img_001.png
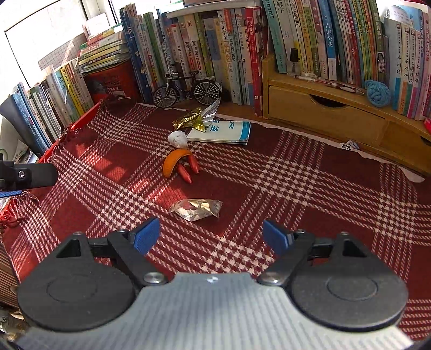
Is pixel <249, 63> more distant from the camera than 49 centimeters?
no
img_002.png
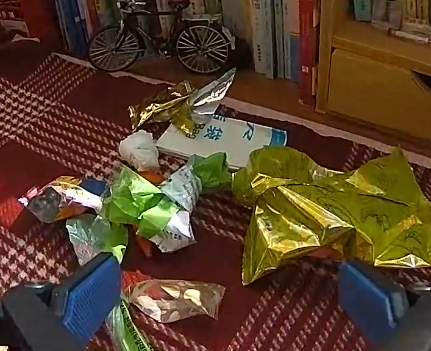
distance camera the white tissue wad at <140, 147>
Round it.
about 40 centimeters
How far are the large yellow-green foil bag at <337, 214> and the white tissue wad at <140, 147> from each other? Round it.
about 19 centimeters
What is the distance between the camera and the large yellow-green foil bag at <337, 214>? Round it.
about 29 centimeters
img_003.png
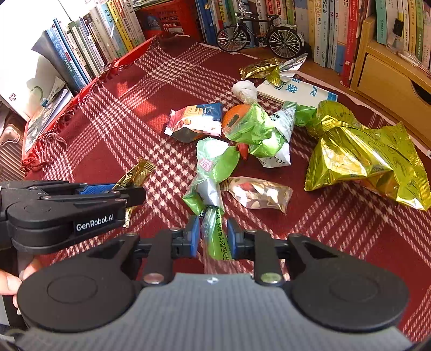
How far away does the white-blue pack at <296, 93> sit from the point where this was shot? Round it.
about 27 centimeters
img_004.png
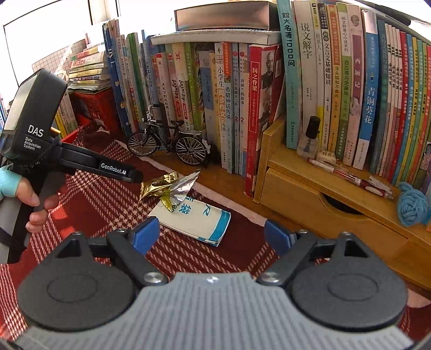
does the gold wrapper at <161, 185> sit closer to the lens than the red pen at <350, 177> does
no
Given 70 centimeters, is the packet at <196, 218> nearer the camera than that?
yes
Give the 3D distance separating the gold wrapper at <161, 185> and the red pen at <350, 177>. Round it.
about 29 centimeters
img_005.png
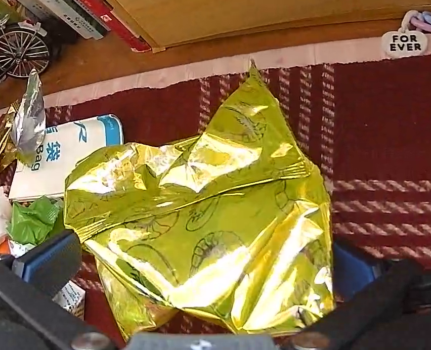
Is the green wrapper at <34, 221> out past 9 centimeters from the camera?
yes
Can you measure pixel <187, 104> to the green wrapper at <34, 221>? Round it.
about 12 centimeters
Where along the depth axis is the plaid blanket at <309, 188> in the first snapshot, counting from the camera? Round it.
about 28 centimeters
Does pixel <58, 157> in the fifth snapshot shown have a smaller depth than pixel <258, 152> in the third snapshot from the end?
no
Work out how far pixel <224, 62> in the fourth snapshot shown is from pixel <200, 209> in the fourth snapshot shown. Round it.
about 22 centimeters
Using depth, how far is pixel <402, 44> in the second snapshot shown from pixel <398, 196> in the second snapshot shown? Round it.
about 15 centimeters
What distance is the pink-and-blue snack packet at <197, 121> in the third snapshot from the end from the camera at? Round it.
about 24 centimeters
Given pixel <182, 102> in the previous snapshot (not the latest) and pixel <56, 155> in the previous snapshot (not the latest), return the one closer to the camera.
pixel <56, 155> in the previous snapshot (not the latest)
